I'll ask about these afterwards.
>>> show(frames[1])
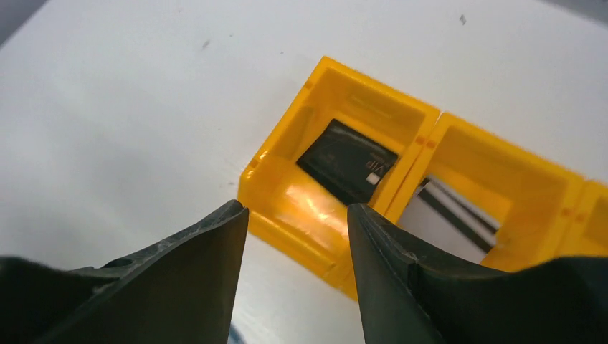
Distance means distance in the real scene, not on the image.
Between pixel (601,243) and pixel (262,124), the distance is 34.6 cm.
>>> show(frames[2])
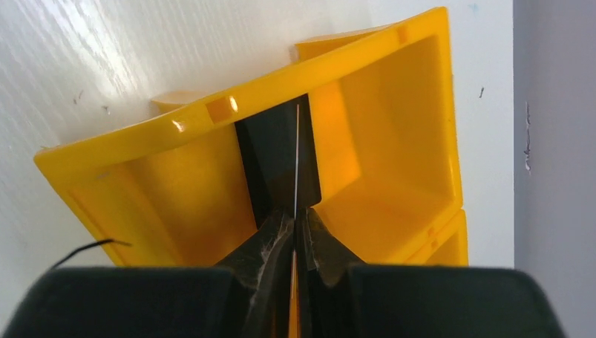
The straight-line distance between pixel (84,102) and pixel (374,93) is 15.3 cm.
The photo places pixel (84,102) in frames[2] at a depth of 14.3 cm.
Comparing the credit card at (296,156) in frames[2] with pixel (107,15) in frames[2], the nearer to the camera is pixel (107,15) in frames[2].
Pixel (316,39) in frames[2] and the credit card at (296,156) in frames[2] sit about 6.9 cm from each other.
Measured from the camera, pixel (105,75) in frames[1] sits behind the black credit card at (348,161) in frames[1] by 8.0 cm.
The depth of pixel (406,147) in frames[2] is 20.0 cm.
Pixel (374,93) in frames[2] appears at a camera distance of 19.7 cm.
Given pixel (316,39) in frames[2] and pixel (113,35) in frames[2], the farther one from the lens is pixel (316,39) in frames[2].
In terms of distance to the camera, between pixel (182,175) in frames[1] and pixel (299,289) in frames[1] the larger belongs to pixel (182,175) in frames[1].
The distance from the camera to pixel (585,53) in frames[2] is 33.8 cm.
